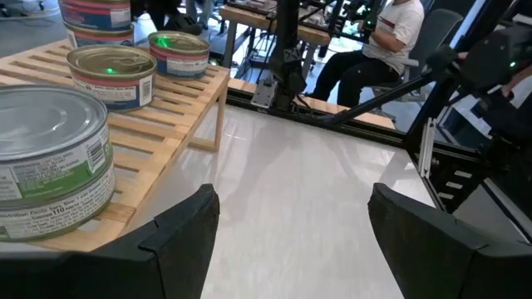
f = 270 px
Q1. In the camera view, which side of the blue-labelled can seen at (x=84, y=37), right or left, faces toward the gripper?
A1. right

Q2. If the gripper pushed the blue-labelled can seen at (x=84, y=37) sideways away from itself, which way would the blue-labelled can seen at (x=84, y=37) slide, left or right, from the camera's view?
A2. left

